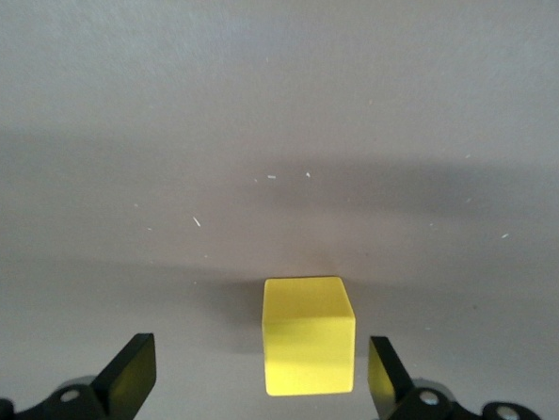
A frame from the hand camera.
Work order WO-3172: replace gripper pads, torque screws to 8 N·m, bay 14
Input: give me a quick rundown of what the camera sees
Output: A yellow block sits on a plain grey surface, between two black gripper fingers at the bottom of the frame. The surface has a few small pale specks and some soft shadows, and nothing else is on it.
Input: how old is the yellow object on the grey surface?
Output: I can't tell its age from a photo.
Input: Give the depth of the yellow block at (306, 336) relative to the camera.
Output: Looking through the camera, the yellow block at (306, 336) is about 19.1 cm away.
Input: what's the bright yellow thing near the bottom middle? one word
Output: Block
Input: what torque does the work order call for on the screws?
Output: The work order calls for 8 N·m.
